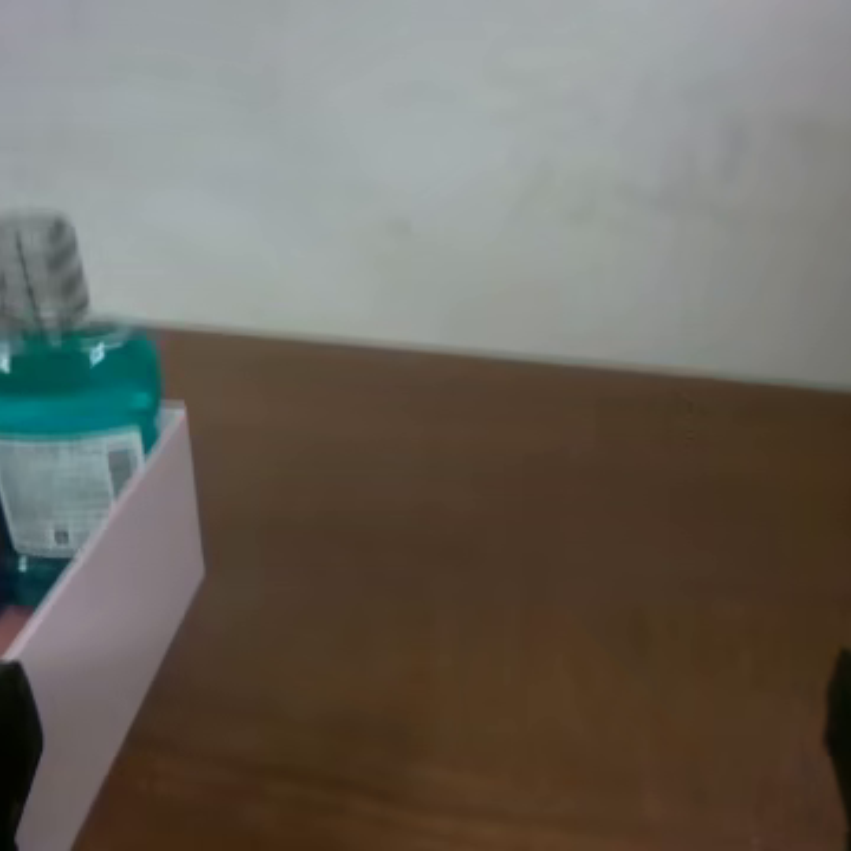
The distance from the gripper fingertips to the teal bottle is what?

235 mm

